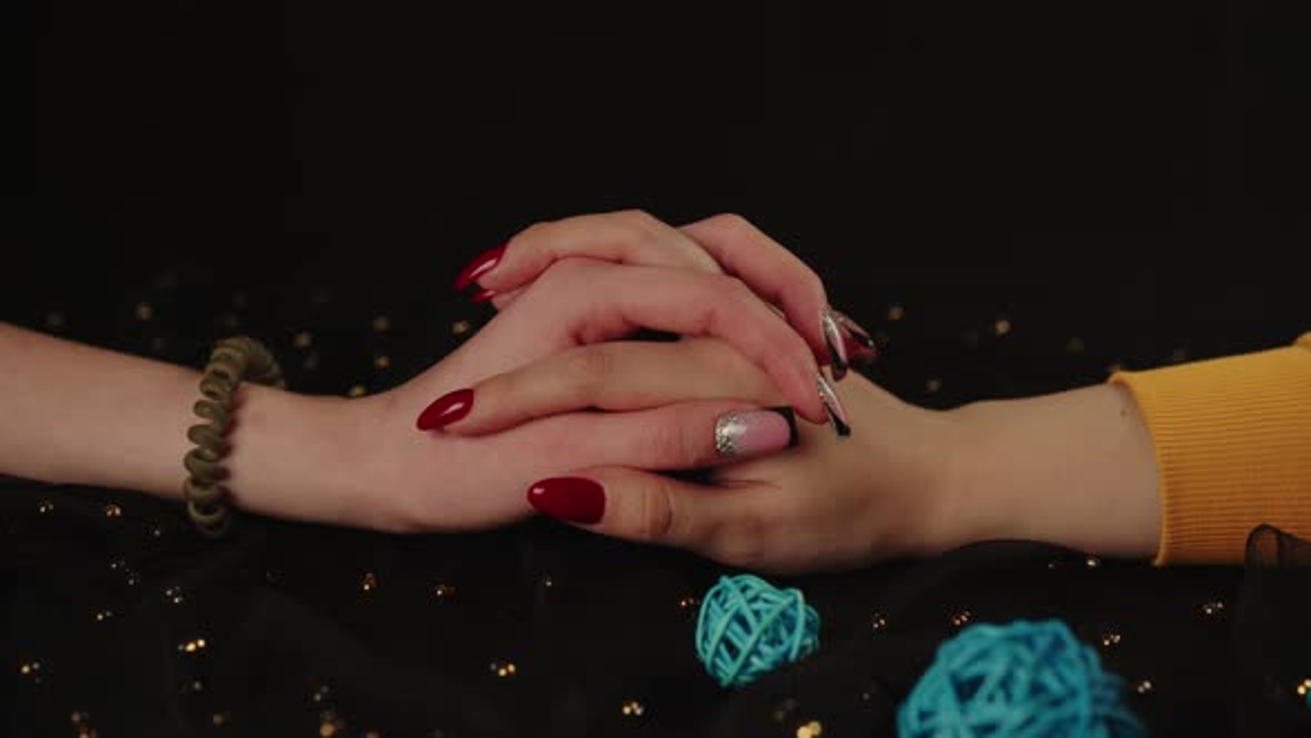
How much depth separates the teal wicker decorative ball at <752, 630> from the spot at <18, 225>?
29.3 cm

What is the depth value of the brown spiral hair tie bracelet at <214, 432>?
70.0 cm

How far from the camera would you say the spot at <281, 412> is?
71.5 cm

Tell me the distance from the viewpoint to the spot at <758, 361>.
70.9 cm

What distance separates the brown spiral hair tie bracelet at <214, 432> from the teal wicker decorative ball at <752, 630>?
19.1 cm

What's the z-distance of the spot at <172, 527> from the camera?
69.2 cm

How far does the spot at <172, 527> sit from the spot at <281, 412>?
5.3 cm

